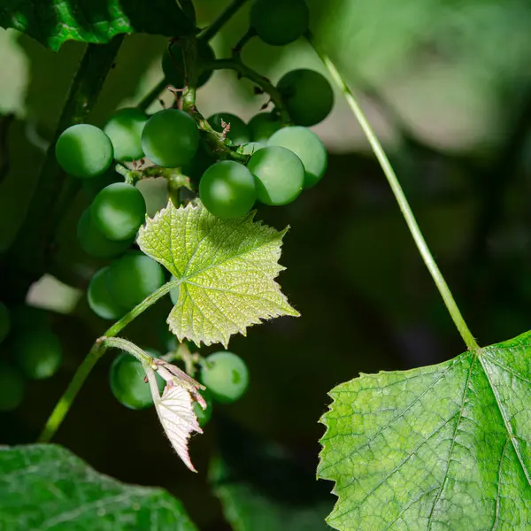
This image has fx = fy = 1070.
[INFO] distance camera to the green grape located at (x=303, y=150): 10 inches
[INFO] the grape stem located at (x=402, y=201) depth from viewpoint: 10 inches
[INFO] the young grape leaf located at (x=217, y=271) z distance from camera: 10 inches
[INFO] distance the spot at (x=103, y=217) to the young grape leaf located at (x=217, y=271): 1 inch
